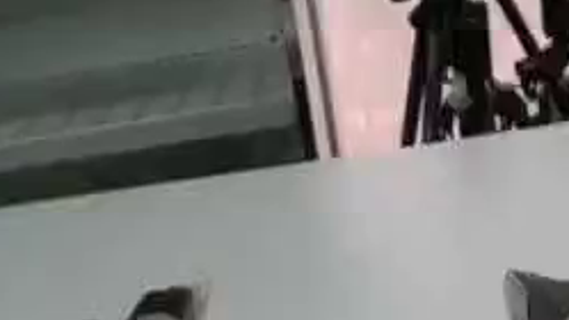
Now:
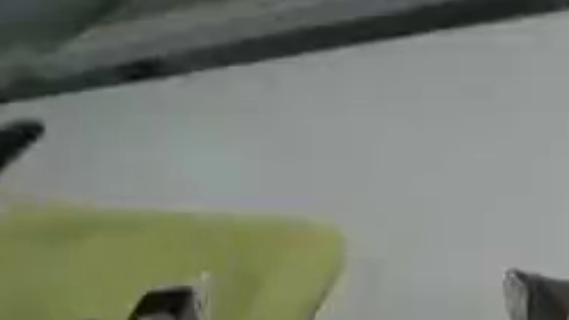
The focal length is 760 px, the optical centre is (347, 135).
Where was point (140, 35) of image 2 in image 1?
out of view
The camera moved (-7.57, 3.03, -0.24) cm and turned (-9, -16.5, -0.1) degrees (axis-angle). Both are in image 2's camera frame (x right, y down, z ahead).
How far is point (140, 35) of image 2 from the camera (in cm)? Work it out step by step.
Match in image 1: out of view, so can't triangulate
Estimated depth ≈ 124.3 cm
